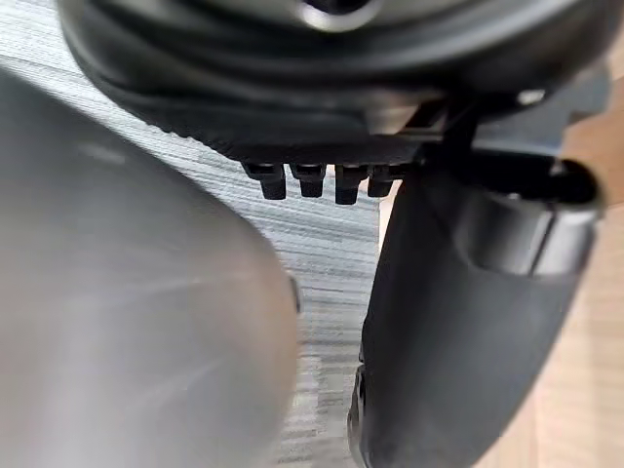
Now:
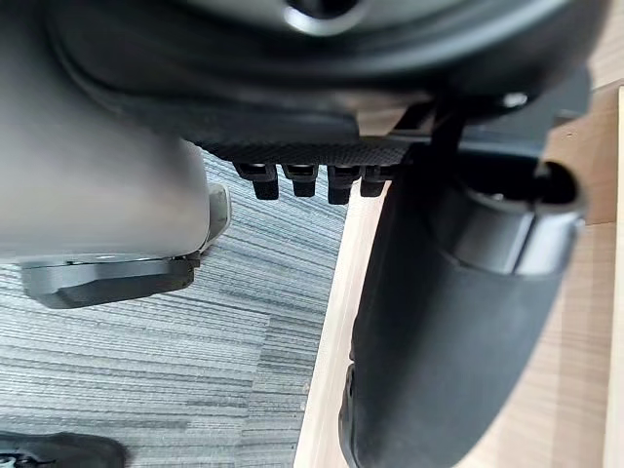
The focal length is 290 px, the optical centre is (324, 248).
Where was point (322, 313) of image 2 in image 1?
hidden
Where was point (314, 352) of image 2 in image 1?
hidden
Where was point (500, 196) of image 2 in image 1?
on the gripper
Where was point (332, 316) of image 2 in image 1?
hidden
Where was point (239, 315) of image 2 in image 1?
hidden
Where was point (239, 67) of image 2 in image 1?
on the gripper
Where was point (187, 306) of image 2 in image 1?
hidden
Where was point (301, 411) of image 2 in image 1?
hidden
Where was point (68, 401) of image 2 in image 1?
out of view
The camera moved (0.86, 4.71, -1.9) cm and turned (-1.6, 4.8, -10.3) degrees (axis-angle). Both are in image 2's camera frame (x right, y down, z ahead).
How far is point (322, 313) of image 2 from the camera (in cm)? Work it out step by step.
Same point in image 1: hidden, so can't triangulate
Depth by eye ≈ 59.8 cm
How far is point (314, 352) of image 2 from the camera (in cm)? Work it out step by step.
Same point in image 1: hidden, so can't triangulate
Depth by eye ≈ 58.4 cm
